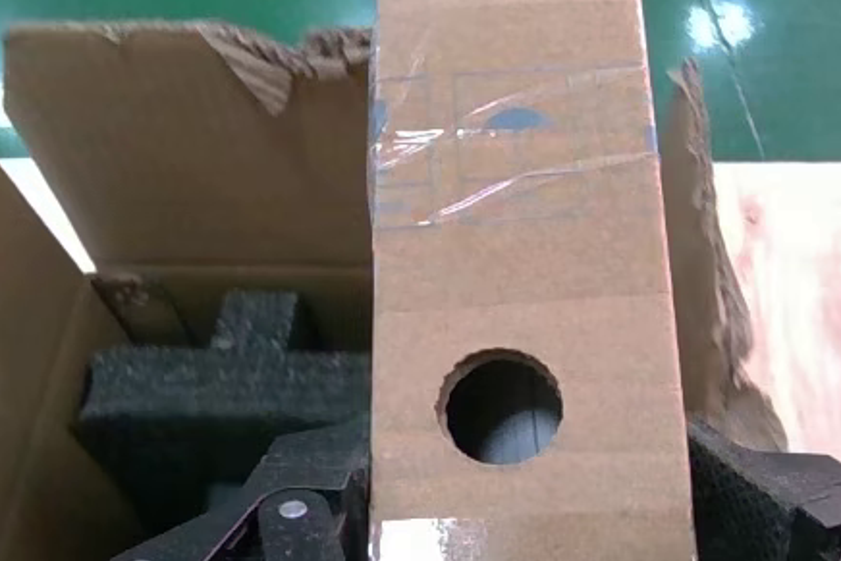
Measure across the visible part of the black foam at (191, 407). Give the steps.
Actual size ≈ 13.7 cm
Edge pixels: (101, 462), (314, 333)
Size in the image = sqrt((314 - 101)^2 + (462 - 333)^2) = 249 px
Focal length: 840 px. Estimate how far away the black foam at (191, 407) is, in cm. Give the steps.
Distance from the camera = focal length * actual size / size in the image = 840 * 13.7 / 249 = 46.2 cm
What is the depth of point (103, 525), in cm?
47.7
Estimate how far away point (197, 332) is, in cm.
50.5
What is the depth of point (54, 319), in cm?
42.6
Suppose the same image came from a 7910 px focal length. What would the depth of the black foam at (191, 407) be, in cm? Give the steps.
Distance from the camera = focal length * actual size / size in the image = 7910 * 13.7 / 249 = 435.2 cm
